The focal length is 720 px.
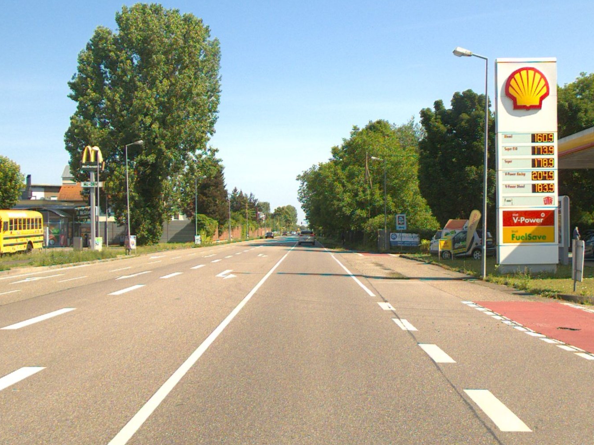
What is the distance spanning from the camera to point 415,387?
696 centimetres

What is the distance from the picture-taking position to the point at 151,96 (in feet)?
245

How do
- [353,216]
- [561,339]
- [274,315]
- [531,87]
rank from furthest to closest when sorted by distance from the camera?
[353,216]
[531,87]
[274,315]
[561,339]

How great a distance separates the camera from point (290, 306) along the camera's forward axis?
14.6 m

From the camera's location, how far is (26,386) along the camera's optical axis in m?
7.04

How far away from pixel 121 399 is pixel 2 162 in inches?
1863

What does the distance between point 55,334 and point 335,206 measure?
60.9 metres

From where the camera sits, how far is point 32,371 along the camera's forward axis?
7.76 m

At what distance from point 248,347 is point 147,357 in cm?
134

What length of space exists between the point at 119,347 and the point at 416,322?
17.1 feet

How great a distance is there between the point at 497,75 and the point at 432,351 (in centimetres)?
1704

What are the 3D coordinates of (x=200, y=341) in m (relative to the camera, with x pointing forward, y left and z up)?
(9.79, 1.30, -1.54)

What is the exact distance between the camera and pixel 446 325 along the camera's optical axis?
1181cm

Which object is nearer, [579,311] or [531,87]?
[579,311]

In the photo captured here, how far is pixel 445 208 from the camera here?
53991 millimetres

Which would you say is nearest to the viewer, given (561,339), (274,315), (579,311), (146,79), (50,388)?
(50,388)

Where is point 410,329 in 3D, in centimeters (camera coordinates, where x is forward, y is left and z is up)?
(1114, -178, -160)

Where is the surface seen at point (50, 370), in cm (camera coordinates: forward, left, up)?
(783, 262, -151)

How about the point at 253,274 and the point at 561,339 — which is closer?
the point at 561,339

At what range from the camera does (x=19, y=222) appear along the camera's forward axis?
149 feet

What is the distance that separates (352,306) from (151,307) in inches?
158

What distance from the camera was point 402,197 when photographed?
235ft

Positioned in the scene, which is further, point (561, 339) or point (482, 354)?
point (561, 339)
